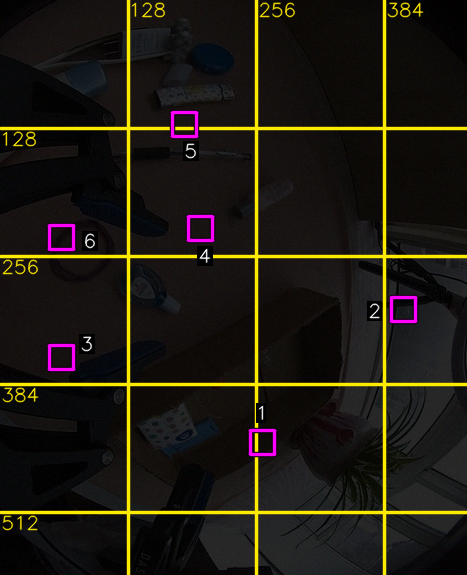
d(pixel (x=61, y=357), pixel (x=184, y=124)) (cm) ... 24.3
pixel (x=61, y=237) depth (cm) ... 14.0
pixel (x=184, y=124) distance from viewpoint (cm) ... 16.1
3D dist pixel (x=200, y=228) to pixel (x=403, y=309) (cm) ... 55.7
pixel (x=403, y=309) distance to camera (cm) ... 43.2
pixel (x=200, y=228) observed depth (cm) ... 19.5
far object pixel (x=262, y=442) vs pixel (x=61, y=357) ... pixel (x=262, y=442)
